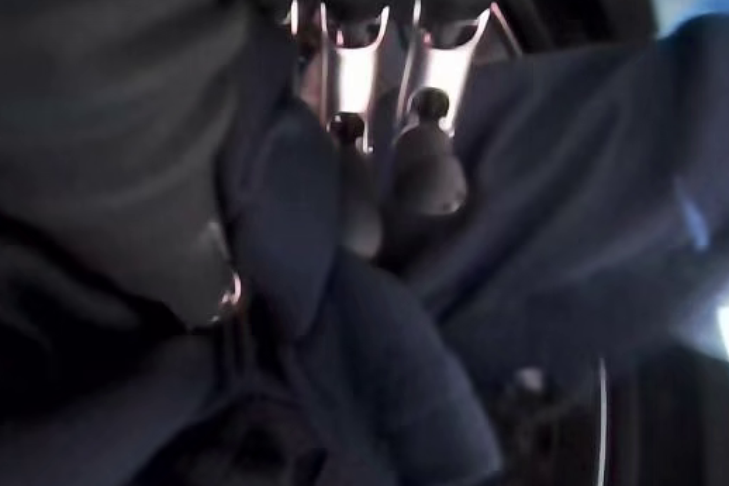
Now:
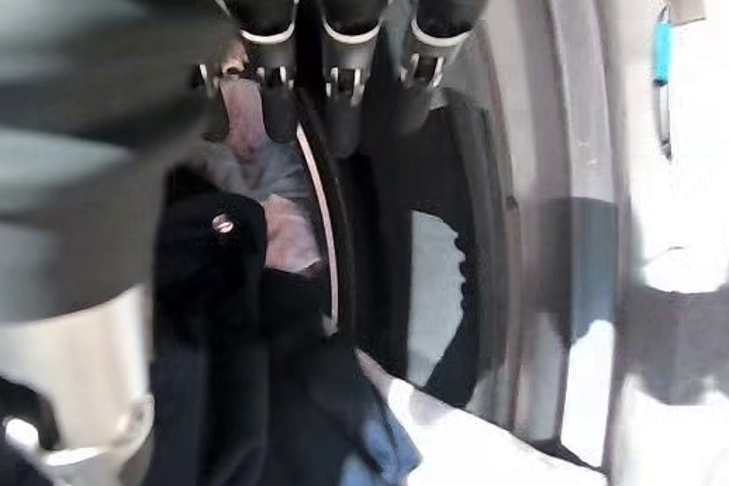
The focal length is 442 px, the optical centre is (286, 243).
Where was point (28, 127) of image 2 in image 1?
moved
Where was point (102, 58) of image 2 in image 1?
on the gripper
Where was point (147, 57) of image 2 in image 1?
on the gripper
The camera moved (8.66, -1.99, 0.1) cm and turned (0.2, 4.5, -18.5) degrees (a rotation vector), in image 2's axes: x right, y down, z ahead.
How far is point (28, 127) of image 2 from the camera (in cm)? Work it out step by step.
Same point in image 1: it moved, so can't triangulate
Estimated depth ≈ 5.1 cm
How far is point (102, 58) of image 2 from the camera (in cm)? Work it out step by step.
Same point in image 1: it moves with the camera, so can't triangulate
Estimated depth ≈ 5.0 cm
